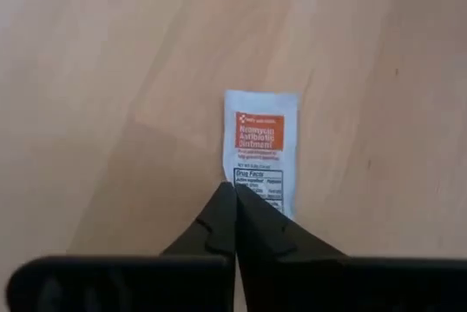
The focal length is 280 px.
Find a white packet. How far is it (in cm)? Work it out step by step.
Position in the image: (259, 112)
Opposite edges: (223, 153), (295, 155)
Size in the image = sqrt((295 - 223)^2 + (155 - 153)^2) = 72 px
Physical size ≈ 3.1 cm
Distance = focal length * physical size / size in the image = 280 * 3.1 / 72 = 12.1 cm
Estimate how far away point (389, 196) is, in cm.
12.0
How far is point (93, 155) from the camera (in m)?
0.113
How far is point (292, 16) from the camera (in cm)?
13.0
